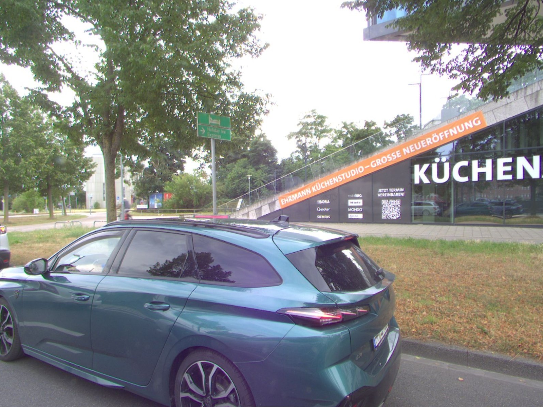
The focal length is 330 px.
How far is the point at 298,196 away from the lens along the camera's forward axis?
21.3 meters

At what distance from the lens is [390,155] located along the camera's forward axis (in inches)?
709

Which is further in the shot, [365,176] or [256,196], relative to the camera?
[256,196]

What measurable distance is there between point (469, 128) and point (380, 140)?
3094 centimetres

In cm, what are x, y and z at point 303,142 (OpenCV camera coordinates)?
(532, -976, 5574)

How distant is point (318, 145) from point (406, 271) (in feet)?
162

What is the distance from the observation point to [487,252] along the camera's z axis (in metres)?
8.65

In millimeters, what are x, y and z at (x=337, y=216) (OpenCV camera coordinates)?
(3922, 740, 19843)

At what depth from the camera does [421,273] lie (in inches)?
259

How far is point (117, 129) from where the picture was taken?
28.4 feet

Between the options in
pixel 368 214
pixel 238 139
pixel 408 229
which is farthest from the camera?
pixel 368 214

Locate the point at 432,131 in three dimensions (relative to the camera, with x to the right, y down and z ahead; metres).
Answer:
(8.05, -3.48, 16.87)

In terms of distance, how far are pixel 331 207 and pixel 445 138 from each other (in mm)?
6924

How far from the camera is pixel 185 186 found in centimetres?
5234

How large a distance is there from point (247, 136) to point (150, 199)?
5656 centimetres

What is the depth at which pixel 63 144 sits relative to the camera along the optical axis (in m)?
37.0

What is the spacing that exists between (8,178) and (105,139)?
2691 cm

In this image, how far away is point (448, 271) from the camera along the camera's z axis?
266 inches

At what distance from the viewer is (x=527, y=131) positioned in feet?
70.6

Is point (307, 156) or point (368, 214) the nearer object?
point (368, 214)

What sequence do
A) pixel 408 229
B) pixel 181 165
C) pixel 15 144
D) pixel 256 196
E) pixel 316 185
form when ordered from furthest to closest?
pixel 181 165 → pixel 256 196 → pixel 15 144 → pixel 316 185 → pixel 408 229

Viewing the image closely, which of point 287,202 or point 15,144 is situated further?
point 15,144

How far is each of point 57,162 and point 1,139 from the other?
7.02m
